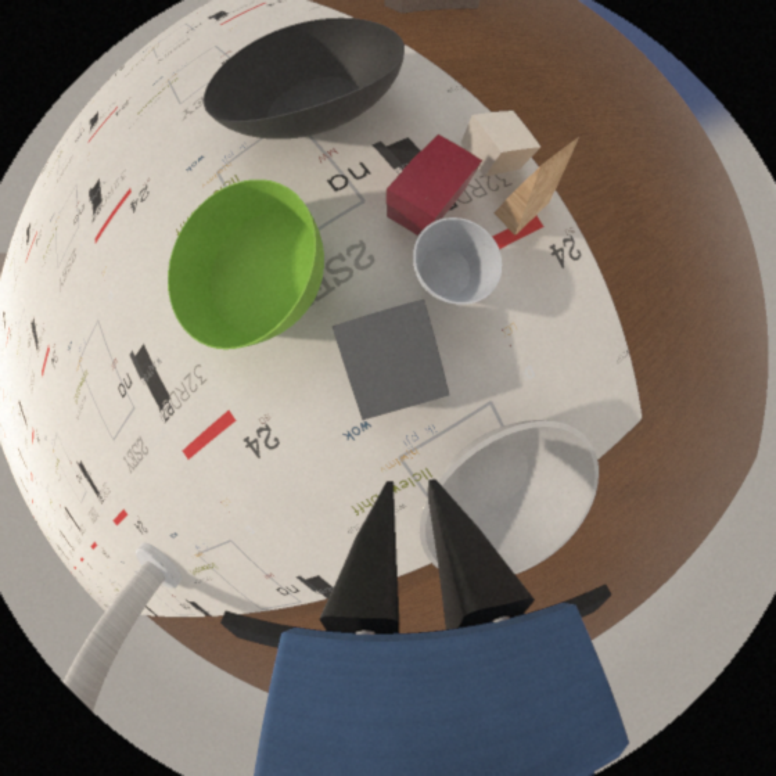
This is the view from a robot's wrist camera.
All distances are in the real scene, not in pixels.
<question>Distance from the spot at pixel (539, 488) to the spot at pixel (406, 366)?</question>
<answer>Roughly 0.167 metres</answer>
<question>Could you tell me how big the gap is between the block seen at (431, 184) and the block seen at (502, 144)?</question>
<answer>Roughly 0.024 metres</answer>
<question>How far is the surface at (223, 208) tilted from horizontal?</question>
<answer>Roughly 85°</answer>
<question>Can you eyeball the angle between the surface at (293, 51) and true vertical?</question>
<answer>Roughly 27°</answer>
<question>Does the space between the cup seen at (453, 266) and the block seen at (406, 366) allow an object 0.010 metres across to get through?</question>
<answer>No</answer>
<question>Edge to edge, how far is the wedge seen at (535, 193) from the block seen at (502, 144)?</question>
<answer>Roughly 0.015 metres</answer>
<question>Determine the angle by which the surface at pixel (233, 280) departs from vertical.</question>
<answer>Roughly 90°</answer>
